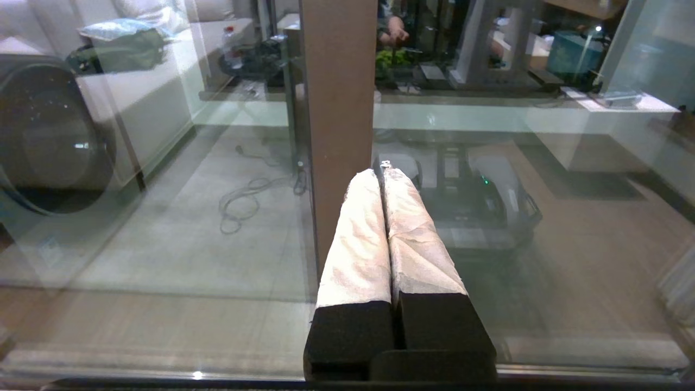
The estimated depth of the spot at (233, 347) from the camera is 1040 millimetres.
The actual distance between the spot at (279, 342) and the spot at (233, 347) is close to 138 millimetres.
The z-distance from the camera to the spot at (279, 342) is 1046 millimetres.
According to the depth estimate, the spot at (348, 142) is 423 millimetres from the camera.
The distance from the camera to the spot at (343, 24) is 344 millimetres.
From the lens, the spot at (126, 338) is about 1069 millimetres away.
